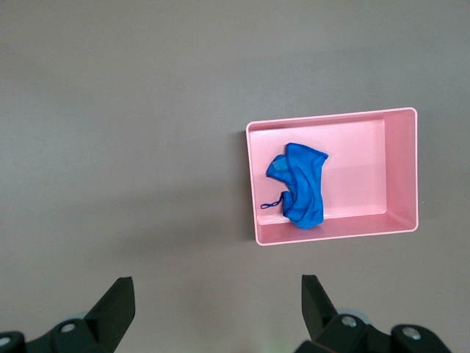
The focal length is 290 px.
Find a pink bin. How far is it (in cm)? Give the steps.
Location: (369, 176)
Endpoints: (251, 184), (416, 169)
Size in the image = √((416 - 251)² + (184 - 169)²) = 166 px
Real size ≈ 33.4 cm
Distance from the camera = focal length × real size / size in the image = 290 × 33.4 / 166 = 58.3 cm
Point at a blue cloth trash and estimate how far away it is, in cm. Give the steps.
Location: (297, 168)
Endpoints: (291, 220), (302, 145)
Size in the image = √((302 - 291)² + (220 - 145)²) = 76 px
Real size ≈ 16.6 cm
Distance from the camera = focal length × real size / size in the image = 290 × 16.6 / 76 = 63.3 cm
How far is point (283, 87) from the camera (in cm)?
61.4
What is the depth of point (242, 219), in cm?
65.8
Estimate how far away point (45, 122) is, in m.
0.628
